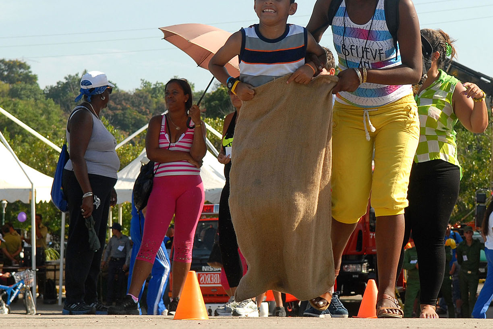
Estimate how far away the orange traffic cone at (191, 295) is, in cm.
912.5
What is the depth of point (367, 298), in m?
10.234
